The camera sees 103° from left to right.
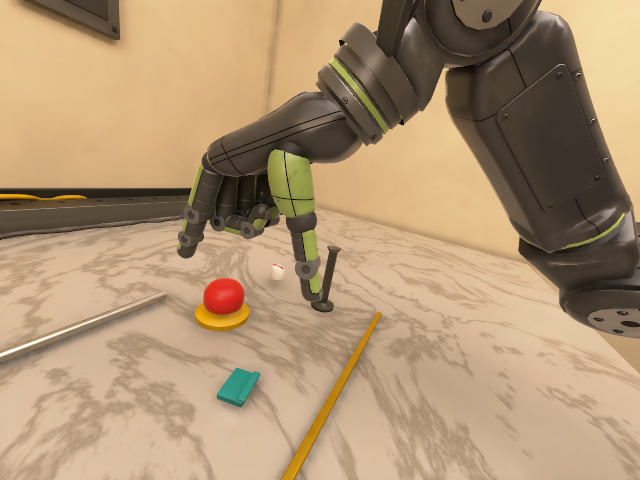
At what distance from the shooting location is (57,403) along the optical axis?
0.238 m

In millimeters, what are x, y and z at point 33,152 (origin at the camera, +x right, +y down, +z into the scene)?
(-863, -264, 767)

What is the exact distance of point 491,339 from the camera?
48.2 centimetres

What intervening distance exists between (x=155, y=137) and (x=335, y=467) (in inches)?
49.30

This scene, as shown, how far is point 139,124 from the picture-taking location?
3.255ft

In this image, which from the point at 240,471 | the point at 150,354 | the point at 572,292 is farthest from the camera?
the point at 150,354

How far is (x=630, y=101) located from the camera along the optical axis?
907mm

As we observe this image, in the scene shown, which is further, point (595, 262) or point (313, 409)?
point (313, 409)

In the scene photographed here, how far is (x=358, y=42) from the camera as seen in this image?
0.453 ft

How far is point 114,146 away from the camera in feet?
3.088

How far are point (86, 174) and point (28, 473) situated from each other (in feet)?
3.314

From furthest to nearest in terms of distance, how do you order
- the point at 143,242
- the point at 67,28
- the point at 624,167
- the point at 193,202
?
1. the point at 624,167
2. the point at 67,28
3. the point at 143,242
4. the point at 193,202

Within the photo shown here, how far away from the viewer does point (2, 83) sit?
68.1cm

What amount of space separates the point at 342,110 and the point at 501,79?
9.2 centimetres

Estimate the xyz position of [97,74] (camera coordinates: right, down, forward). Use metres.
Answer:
(-0.737, -0.548, 0.843)

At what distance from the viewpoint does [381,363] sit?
1.203ft

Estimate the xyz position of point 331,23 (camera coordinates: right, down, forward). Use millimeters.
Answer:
(59, -1113, 1309)

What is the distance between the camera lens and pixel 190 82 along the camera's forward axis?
1.119 metres

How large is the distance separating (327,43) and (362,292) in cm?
138.2

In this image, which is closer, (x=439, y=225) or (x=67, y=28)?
(x=67, y=28)

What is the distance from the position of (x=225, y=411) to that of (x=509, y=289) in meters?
0.840

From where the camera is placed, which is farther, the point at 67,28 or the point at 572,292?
the point at 67,28

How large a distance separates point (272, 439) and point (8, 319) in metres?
0.366
